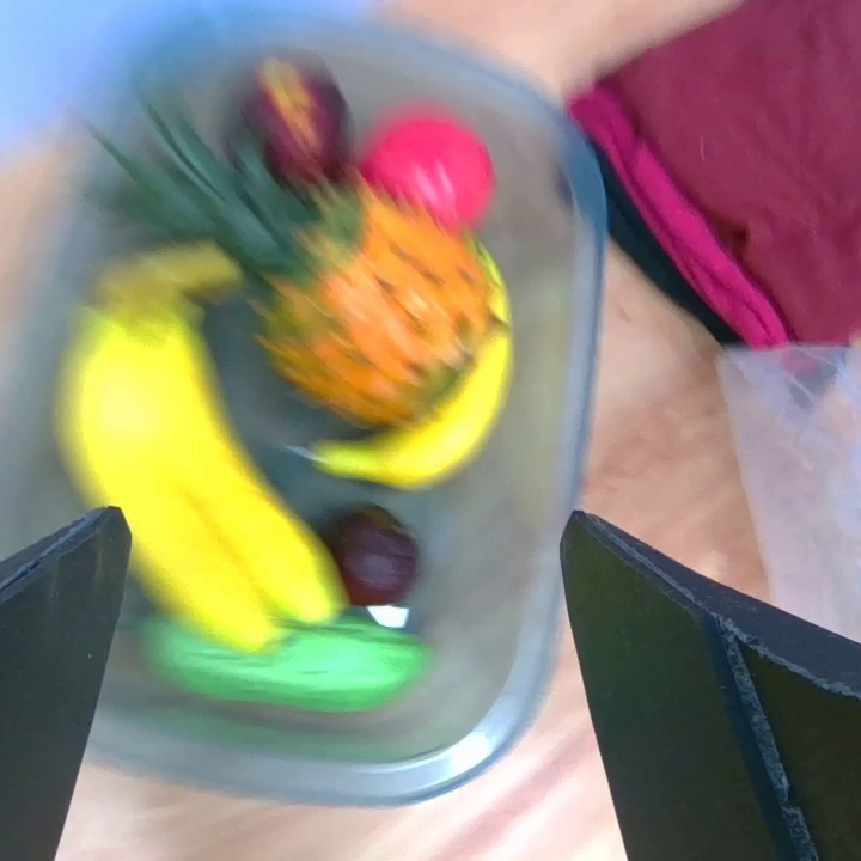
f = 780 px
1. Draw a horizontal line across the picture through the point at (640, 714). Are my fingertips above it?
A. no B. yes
B.
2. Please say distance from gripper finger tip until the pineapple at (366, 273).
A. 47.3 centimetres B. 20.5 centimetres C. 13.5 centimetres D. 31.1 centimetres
B.
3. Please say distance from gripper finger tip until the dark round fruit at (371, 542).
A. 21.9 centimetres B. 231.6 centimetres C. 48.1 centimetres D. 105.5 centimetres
A.
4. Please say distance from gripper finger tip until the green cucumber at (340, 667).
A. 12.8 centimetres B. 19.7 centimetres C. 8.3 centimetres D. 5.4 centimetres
B.
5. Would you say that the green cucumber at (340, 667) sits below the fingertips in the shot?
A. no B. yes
B.
